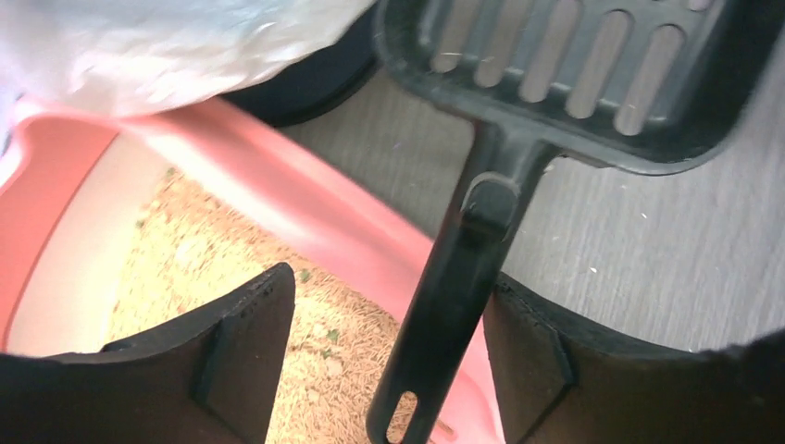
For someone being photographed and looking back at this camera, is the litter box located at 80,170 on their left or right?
right
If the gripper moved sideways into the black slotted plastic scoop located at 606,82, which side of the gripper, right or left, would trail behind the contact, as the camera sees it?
left
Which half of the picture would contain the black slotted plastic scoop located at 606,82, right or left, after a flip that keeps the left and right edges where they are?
right
